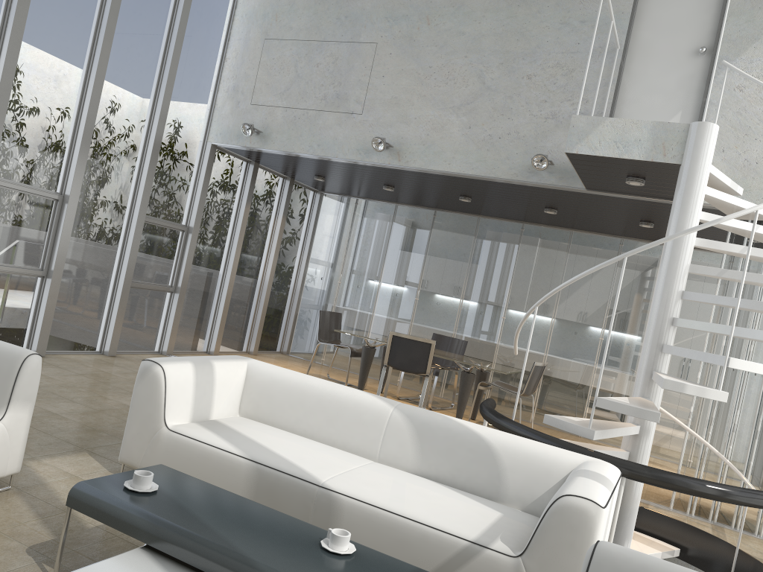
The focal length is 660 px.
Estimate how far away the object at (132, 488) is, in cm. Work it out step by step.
Endpoints: (123, 485), (158, 488)
Physical size ≈ 14.0 cm
Size in pixels = √((158 - 123)² + (488 - 485)²) = 35 px
Distance = focal length × physical size / size in pixels = 660 × 14.0 / 35 = 264.0 cm
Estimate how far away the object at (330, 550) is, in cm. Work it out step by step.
Endpoints: (320, 544), (356, 550)
Physical size ≈ 13.6 cm
Size in pixels = √((356 - 320)² + (550 - 544)²) = 36 px
Distance = focal length × physical size / size in pixels = 660 × 13.6 / 36 = 249.3 cm
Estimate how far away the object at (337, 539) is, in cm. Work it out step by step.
Endpoints: (326, 537), (350, 537)
Physical size ≈ 8.9 cm
Size in pixels = 350 - 326 = 24 px
Distance = focal length × physical size / size in pixels = 660 × 8.9 / 24 = 244.8 cm
